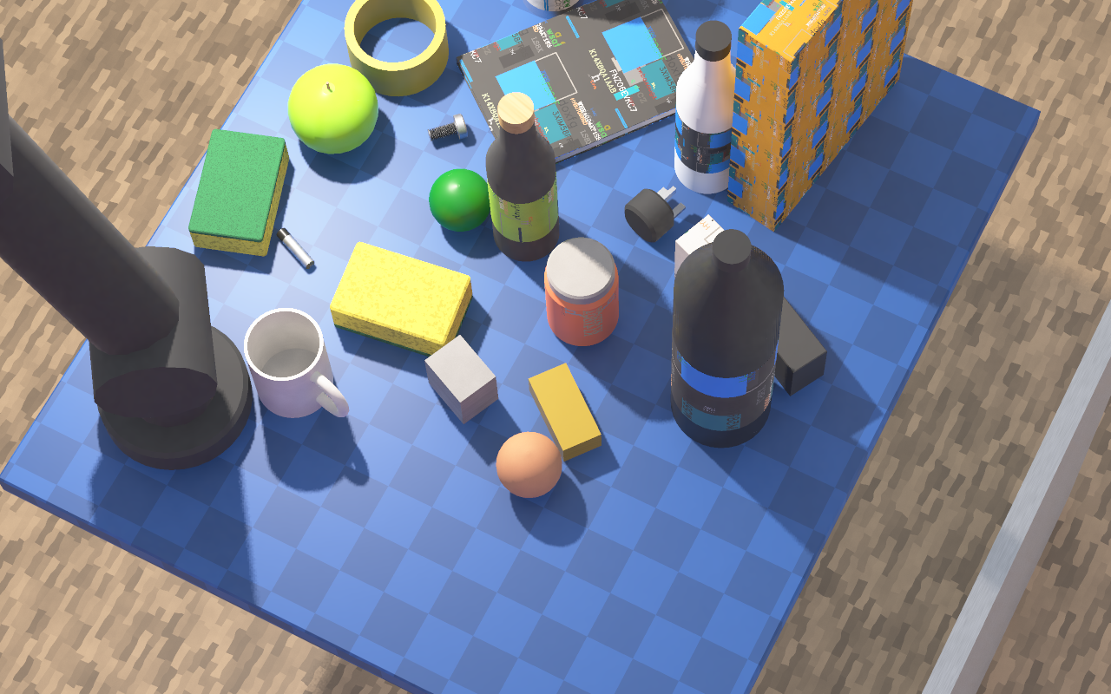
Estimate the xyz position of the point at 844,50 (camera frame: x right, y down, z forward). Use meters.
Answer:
(0.243, -0.249, 2.264)

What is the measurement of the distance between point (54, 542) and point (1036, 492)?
1451 mm

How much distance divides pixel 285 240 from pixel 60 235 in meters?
0.446

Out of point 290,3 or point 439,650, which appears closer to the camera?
point 439,650

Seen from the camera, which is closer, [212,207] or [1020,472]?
[212,207]

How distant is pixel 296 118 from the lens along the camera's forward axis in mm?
2425

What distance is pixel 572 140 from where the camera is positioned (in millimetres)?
2457

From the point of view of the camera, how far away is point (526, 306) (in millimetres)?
2405

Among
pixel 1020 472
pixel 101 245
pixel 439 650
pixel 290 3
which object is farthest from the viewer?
pixel 290 3

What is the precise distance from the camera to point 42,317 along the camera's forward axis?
131.72 inches

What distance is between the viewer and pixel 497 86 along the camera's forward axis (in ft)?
8.142

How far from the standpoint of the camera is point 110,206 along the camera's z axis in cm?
340.5

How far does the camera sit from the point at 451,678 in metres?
2.268

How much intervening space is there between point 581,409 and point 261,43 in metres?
1.306

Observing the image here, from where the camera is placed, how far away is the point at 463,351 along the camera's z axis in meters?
2.335

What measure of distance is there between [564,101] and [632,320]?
22.4 cm

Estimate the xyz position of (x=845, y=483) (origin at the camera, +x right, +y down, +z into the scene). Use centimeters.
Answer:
(25.1, 11.8, 232.9)

